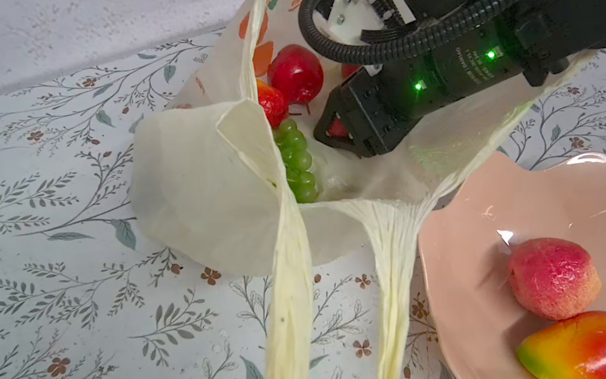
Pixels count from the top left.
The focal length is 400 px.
- point (557,52) camera distance (mm): 234
- point (40,209) camera distance (mm): 365
- point (159,70) camera distance (mm): 489
- point (544,142) camera distance (mm): 444
- point (91,215) camera distance (mm): 363
